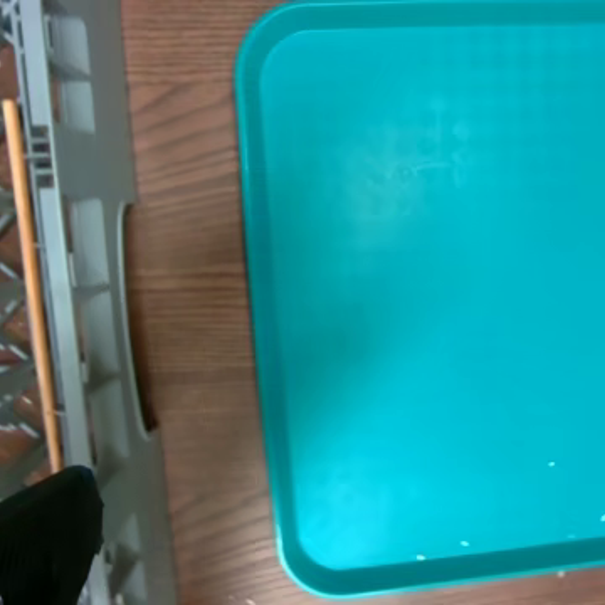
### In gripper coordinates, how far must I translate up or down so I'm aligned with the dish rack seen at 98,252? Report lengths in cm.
Down: 3.6 centimetres.

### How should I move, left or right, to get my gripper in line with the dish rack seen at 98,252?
Left.

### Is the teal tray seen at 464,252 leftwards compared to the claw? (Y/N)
N.

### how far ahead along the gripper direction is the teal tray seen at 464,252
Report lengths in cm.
29.2 centimetres.

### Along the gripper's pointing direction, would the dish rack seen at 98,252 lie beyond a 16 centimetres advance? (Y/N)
Y.

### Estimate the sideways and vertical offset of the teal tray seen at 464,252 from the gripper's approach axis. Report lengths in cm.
Right: 7.1 centimetres, down: 6.5 centimetres.

